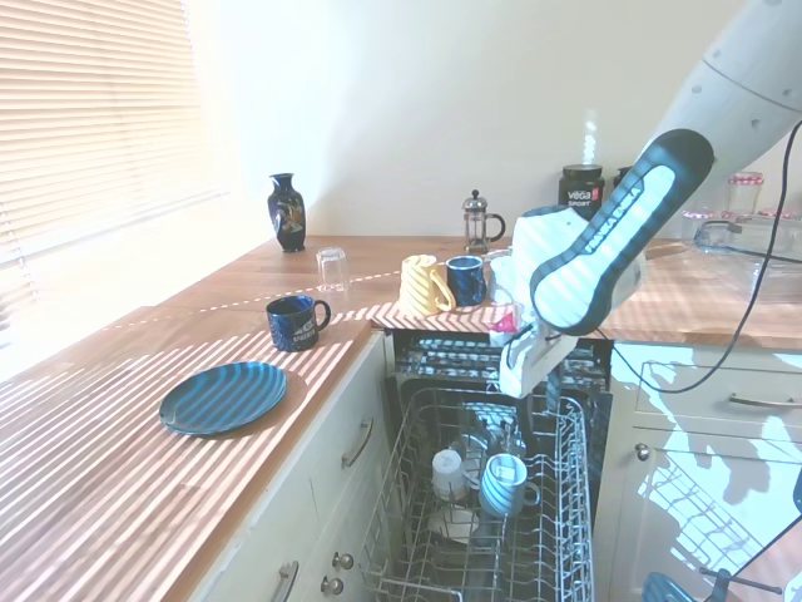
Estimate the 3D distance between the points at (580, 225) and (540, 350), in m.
0.19
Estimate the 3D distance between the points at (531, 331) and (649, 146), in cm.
30.5
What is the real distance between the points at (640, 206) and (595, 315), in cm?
13.0
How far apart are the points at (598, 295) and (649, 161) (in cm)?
14.8
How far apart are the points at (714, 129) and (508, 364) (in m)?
0.37
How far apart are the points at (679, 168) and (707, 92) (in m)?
0.08
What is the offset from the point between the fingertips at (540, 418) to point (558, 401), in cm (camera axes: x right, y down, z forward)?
3.4, -2.4, 1.7
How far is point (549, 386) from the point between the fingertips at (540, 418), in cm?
5.5
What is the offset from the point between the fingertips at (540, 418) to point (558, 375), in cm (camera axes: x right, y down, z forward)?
2.8, -7.1, -0.4
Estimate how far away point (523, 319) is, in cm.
72.8
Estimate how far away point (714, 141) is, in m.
0.47
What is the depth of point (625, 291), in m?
0.61
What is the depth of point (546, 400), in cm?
85.3
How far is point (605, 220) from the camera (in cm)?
53.2
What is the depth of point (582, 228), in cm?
65.7
